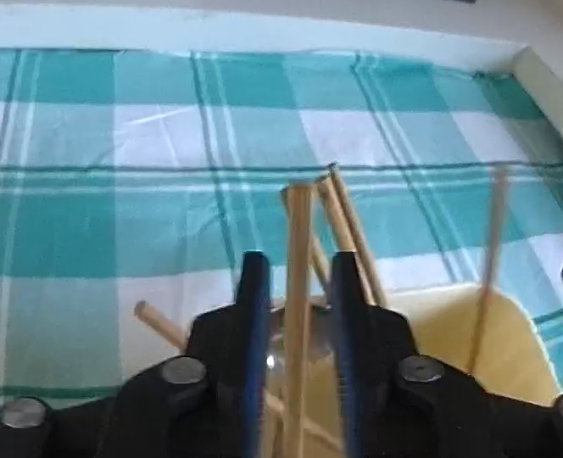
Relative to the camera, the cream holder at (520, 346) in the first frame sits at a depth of 9 inches.
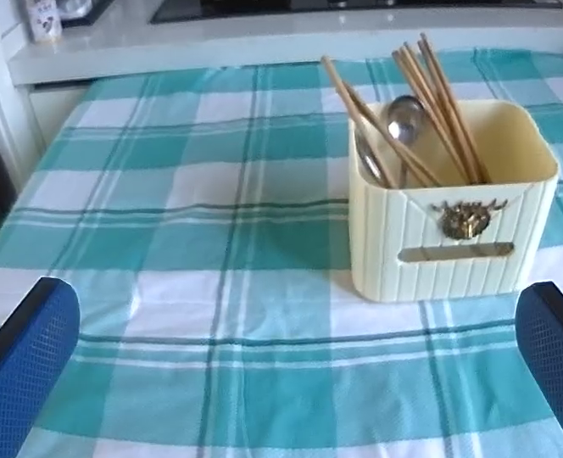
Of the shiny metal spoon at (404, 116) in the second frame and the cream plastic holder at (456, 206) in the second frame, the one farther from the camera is the shiny metal spoon.
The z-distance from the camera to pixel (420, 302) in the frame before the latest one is 9 inches.
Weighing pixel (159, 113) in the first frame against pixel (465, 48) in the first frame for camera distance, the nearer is pixel (159, 113) in the first frame.
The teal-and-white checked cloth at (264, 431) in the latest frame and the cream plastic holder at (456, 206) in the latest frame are 8 inches apart.
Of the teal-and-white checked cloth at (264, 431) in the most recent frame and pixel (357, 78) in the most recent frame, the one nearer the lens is the teal-and-white checked cloth at (264, 431) in the most recent frame.
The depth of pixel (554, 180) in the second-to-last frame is 20 inches.
